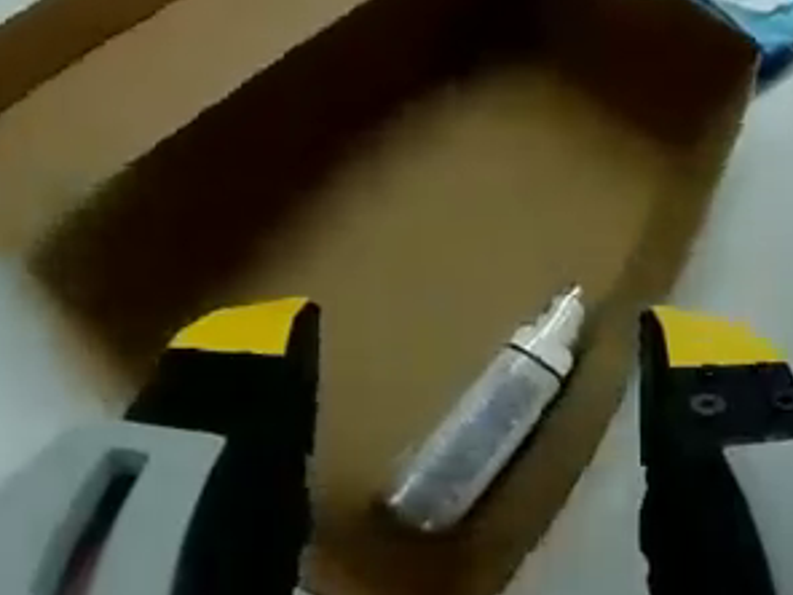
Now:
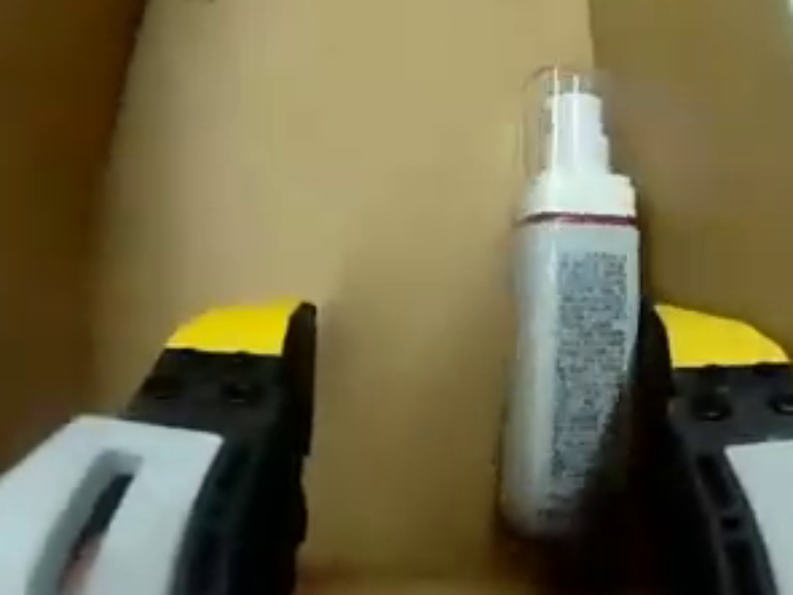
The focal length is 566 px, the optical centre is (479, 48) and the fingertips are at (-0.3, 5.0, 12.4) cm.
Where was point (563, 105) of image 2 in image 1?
[561, 302]
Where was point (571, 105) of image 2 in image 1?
[565, 303]
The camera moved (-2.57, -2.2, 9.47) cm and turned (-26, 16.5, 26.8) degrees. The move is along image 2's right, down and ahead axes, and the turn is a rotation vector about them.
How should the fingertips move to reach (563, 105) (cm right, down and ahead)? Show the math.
Match in image 1: (561, 302)
Lens distortion: too large to triangulate
Estimated depth ≈ 14.1 cm
Right of the camera = (x - centre x) · depth / focal length = (563 - 479) · 14.1 / 566 = 2.1 cm
Down from the camera = (y - centre y) · depth / focal length = (105 - 48) · 14.1 / 566 = 1.4 cm
From the fingertips = (right, down, depth) - fingertips = (2.1, 1.4, 14.1) - (-0.3, 5.0, 12.4) = (2.4, -3.6, 1.7) cm
Would closing now pinch that exact spot? no
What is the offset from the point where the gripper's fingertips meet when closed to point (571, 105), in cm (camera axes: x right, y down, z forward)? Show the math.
Match in image 1: (565, 303)
Lens distortion: too large to triangulate
Estimated depth ≈ 14.1 cm
Right of the camera = (x - centre x) · depth / focal length = (571 - 479) · 14.1 / 566 = 2.3 cm
Down from the camera = (y - centre y) · depth / focal length = (105 - 48) · 14.1 / 566 = 1.4 cm
From the fingertips = (right, down, depth) - fingertips = (2.3, 1.4, 14.1) - (-0.3, 5.0, 12.4) = (2.6, -3.6, 1.7) cm
Would closing now pinch that exact spot? no
